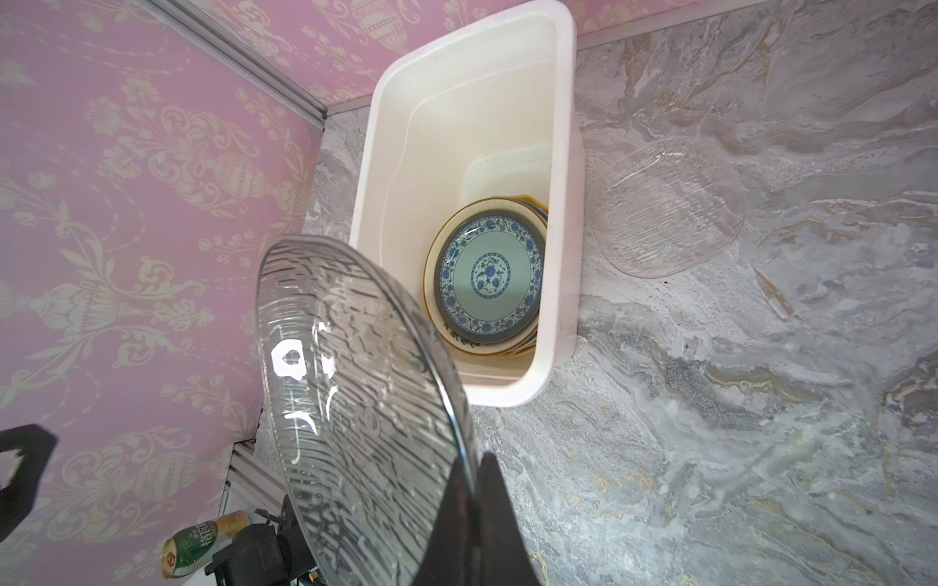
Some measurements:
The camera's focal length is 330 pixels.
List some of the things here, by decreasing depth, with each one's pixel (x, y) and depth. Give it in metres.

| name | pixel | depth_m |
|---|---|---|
| white plastic bin | [483, 109] | 0.413 |
| blue floral plate | [487, 273] | 0.410 |

